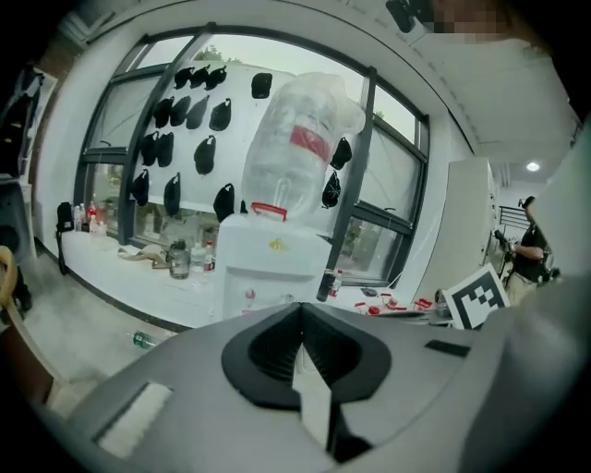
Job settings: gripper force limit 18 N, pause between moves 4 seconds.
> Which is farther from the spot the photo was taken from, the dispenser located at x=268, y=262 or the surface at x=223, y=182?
The surface at x=223, y=182.
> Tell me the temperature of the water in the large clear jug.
I can't tell the water's temperature from a photo.
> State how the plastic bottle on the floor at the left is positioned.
Lying on its side
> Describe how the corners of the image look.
The corners are dark, with the scene curved as if through a fisheye lens.
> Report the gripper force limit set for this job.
The gripper force limit is 18 N.
